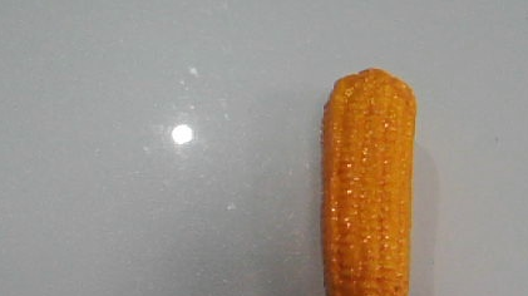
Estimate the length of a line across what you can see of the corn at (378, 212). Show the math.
True size: about 4.0 cm
Edges: (321, 211), (411, 214)
Size in the image = sqrt((411 - 321)^2 + (214 - 211)^2) = 90 px
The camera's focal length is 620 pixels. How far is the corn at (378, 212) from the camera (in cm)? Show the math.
Depth = focal length * true size / size in the image = 620 * 4.0 / 90 = 27.6 cm
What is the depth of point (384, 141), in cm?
27.7
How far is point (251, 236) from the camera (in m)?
0.313
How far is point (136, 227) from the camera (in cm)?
32.0
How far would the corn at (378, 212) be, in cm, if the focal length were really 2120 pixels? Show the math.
Depth = focal length * true size / size in the image = 2120 * 4.0 / 90 = 94.2 cm
